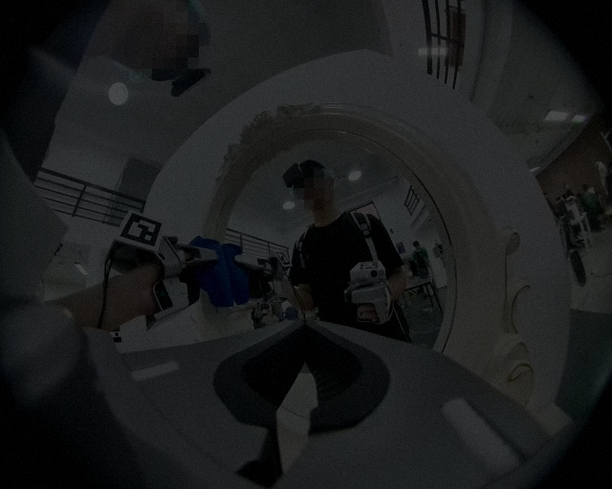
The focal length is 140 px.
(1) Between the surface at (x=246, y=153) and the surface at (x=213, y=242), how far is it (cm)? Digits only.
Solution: 22.7
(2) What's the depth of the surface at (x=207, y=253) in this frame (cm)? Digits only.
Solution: 25.3
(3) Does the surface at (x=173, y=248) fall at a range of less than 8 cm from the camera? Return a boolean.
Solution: False
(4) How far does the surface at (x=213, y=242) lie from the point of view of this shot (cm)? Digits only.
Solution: 29.3
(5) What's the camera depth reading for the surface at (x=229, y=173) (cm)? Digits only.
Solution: 31.8
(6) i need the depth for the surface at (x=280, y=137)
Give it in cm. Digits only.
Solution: 28.4
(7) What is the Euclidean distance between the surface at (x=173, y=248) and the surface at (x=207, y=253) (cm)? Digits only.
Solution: 7.8
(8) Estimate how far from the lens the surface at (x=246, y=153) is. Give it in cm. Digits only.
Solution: 30.3
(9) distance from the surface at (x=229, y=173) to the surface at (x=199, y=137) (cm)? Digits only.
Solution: 98.8
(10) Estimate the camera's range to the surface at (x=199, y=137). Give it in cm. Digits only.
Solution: 78.0
